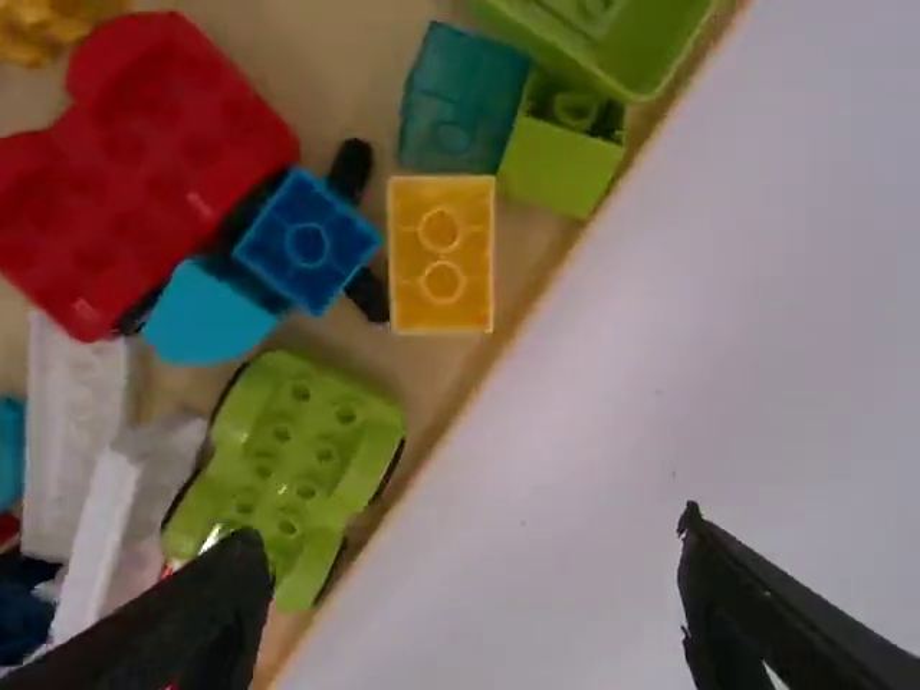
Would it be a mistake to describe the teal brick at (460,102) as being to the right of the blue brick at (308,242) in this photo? no
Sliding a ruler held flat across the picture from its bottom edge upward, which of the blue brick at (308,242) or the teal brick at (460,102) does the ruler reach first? the blue brick
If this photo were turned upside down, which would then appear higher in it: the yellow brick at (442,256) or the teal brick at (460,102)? the yellow brick
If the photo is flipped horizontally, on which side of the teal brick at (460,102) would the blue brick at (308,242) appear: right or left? right
